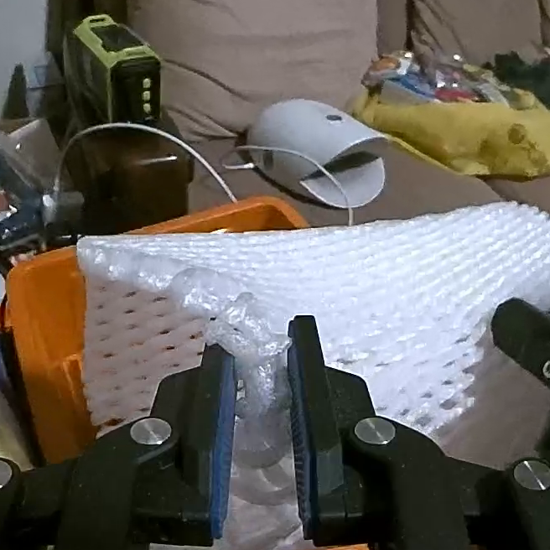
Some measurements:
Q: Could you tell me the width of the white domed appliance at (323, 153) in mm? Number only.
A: 139
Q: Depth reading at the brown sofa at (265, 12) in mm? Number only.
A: 874
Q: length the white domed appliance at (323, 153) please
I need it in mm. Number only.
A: 215
